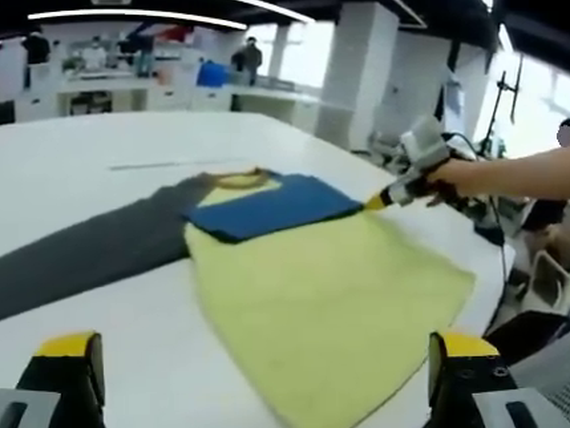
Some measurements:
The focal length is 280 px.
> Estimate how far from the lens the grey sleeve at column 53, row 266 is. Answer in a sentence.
Relative to the camera, the grey sleeve at column 53, row 266 sits at a depth of 215 millimetres.
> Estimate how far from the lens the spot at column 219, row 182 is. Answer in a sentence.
Relative to the camera, the spot at column 219, row 182 sits at a depth of 468 millimetres.
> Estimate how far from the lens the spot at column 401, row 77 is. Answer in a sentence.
Relative to the camera, the spot at column 401, row 77 sits at a depth of 4351 millimetres.
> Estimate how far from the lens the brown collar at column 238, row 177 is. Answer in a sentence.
Relative to the camera, the brown collar at column 238, row 177 sits at a depth of 508 millimetres.
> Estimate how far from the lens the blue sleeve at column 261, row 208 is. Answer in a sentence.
Relative to the camera, the blue sleeve at column 261, row 208 sits at a depth of 414 millimetres.
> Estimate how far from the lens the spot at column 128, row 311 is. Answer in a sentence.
Relative to the camera, the spot at column 128, row 311 sits at a depth of 207 millimetres.
